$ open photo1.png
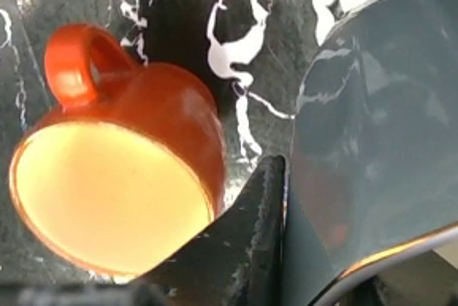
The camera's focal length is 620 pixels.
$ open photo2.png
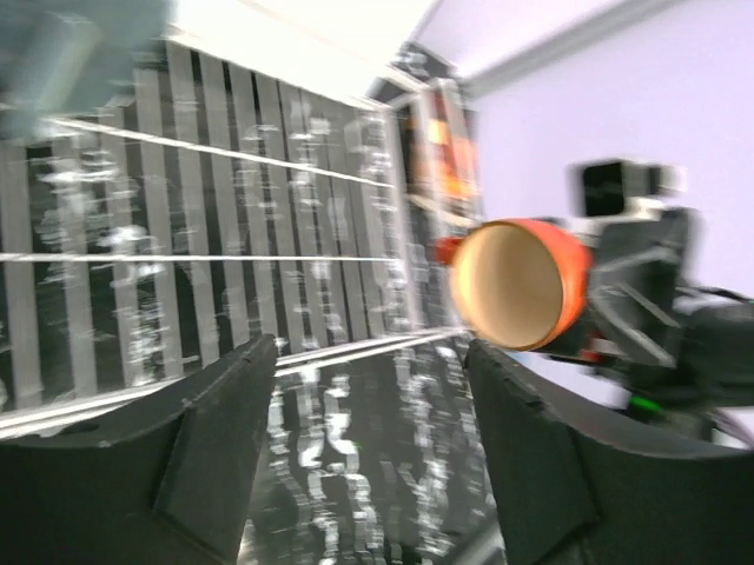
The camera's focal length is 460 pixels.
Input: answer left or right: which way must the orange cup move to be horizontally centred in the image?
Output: Left
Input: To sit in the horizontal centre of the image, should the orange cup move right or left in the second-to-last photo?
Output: Right
